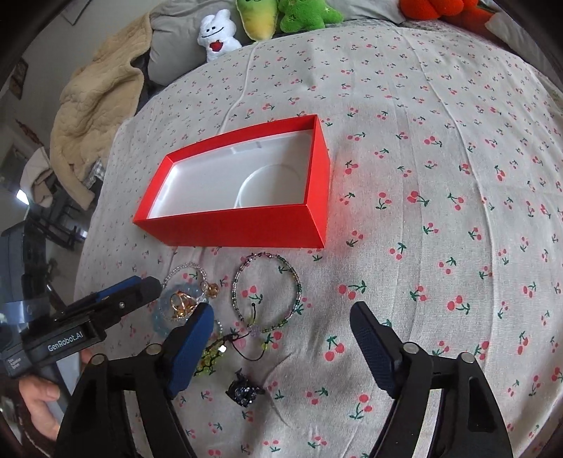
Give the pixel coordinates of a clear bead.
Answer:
[253, 329]

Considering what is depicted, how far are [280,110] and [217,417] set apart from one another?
329 mm

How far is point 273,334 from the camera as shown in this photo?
15.2 centimetres

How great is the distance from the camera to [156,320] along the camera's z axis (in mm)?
195

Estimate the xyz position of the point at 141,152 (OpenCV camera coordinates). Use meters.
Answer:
(-0.331, -0.223, 0.392)

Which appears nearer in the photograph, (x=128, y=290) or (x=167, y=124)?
(x=128, y=290)

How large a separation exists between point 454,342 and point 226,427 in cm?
18.0

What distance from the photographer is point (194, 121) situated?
313 mm

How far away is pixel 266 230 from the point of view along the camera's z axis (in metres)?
0.15

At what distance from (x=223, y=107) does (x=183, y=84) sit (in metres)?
0.21

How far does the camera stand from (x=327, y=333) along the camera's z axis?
0.14 metres

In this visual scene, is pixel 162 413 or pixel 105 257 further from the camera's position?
pixel 105 257

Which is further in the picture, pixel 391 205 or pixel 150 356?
pixel 391 205

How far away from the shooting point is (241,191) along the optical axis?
0.17 m

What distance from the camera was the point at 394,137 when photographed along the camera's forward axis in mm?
171

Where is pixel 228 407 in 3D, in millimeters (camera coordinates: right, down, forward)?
(-43, 125, 134)

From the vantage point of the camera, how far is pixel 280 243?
16.8 centimetres

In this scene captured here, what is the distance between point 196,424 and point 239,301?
125 millimetres
